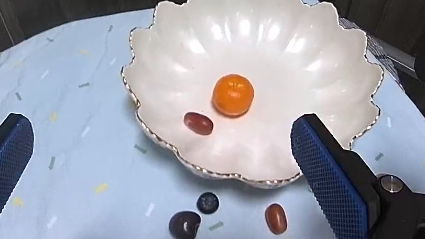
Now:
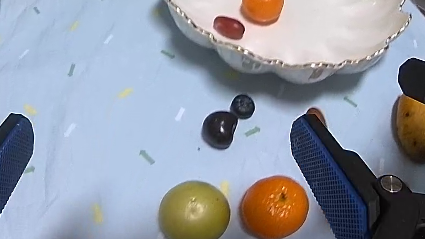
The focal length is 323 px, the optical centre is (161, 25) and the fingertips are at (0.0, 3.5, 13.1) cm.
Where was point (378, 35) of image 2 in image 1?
[348, 125]
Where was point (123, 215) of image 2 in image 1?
out of view
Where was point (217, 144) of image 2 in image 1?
out of view
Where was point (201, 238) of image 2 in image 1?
out of view
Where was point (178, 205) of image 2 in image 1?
out of view
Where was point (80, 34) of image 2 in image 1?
[60, 126]
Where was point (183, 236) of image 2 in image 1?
out of view
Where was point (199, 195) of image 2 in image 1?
out of view
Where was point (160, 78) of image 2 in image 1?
[132, 174]
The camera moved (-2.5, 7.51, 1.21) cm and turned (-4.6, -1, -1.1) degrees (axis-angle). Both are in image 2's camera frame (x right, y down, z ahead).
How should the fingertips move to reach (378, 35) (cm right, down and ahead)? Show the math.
Same point in image 1: (348, 125)
Lens distortion: too large to triangulate
Depth by eye ≈ 27.3 cm
Right of the camera ≈ 21.8 cm
Down from the camera ≈ 1.0 cm
Offset = (right, down, depth) − fingertips = (21.8, 1.0, 27.3) − (0.0, 3.5, 13.1) = (21.8, -2.5, 14.2) cm
Would the fingertips close on that exact spot? no
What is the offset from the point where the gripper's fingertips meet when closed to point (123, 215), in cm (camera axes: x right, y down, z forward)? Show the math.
Same point in image 1: out of view, so can't triangulate
Depth by eye ≈ 20.7 cm
Right of the camera ≈ -2.8 cm
Down from the camera ≈ 13.9 cm
Offset = (right, down, depth) − fingertips = (-2.8, 13.9, 20.7) − (0.0, 3.5, 13.1) = (-2.8, 10.4, 7.6) cm
Would the fingertips close on that exact spot? no
